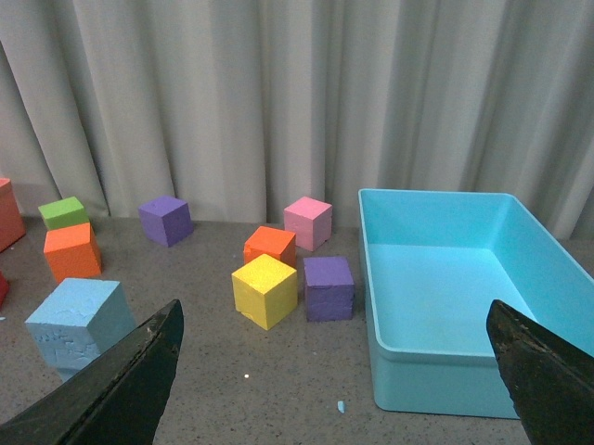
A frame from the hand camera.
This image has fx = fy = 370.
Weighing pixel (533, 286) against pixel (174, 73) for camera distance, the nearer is pixel (533, 286).
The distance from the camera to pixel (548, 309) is 0.451 metres.
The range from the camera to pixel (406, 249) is 0.621 metres.
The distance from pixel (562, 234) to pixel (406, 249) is 0.304 metres.
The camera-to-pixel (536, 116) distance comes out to 0.589 metres.
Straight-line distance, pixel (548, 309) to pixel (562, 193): 0.300 metres.
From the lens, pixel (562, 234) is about 0.667 metres away.
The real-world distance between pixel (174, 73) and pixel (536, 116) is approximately 0.590 metres.
